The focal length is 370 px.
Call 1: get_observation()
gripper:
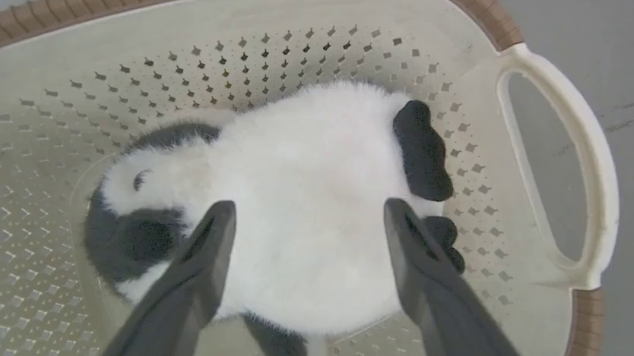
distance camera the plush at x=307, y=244 About 19.4 cm
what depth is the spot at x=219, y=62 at About 24.3 cm
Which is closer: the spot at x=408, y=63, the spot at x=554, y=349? The spot at x=554, y=349
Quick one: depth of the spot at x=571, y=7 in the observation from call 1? About 38.2 cm
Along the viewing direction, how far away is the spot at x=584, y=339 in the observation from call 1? About 16.0 cm
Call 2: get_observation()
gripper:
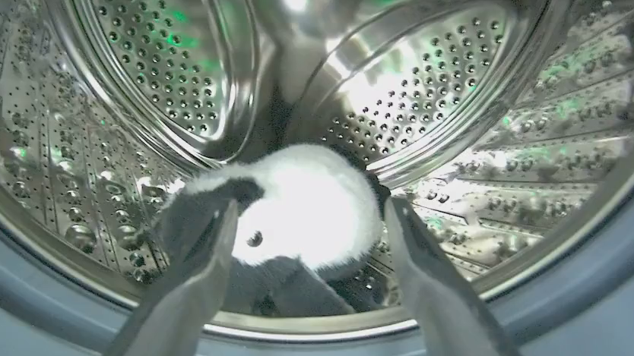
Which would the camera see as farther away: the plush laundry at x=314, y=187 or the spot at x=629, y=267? The plush laundry at x=314, y=187
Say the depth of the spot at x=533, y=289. About 17.1 cm
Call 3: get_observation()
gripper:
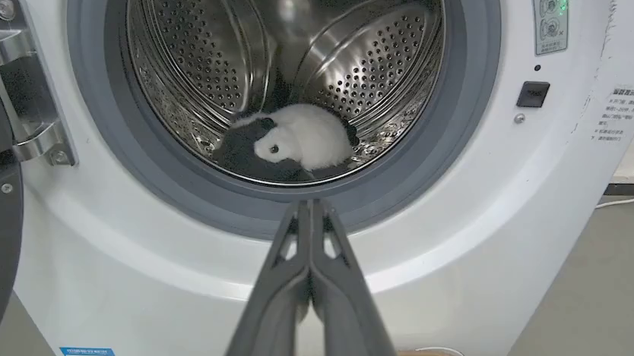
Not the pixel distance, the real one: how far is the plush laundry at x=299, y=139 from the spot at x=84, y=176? About 29.3 cm
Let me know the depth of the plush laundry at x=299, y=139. About 57.1 cm
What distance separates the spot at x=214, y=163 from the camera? About 47.5 cm
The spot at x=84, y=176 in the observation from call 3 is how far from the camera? About 36.6 cm
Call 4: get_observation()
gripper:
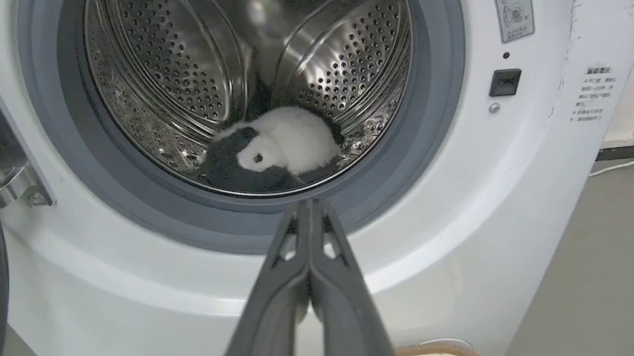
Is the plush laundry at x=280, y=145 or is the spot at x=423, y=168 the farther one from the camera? The plush laundry at x=280, y=145
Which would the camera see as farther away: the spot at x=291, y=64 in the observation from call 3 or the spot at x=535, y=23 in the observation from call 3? The spot at x=291, y=64 in the observation from call 3
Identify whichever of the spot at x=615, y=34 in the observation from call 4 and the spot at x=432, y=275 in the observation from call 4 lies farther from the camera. The spot at x=432, y=275 in the observation from call 4
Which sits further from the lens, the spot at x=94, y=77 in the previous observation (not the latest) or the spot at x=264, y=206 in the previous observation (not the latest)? The spot at x=264, y=206 in the previous observation (not the latest)
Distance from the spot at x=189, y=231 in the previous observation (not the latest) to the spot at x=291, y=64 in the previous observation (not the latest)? About 46.6 cm
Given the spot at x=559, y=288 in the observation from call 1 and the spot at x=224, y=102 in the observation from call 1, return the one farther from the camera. The spot at x=224, y=102 in the observation from call 1
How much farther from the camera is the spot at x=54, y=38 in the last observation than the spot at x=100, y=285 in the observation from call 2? 5.8 cm
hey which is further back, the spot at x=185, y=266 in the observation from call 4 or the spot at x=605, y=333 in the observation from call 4 The spot at x=605, y=333 in the observation from call 4
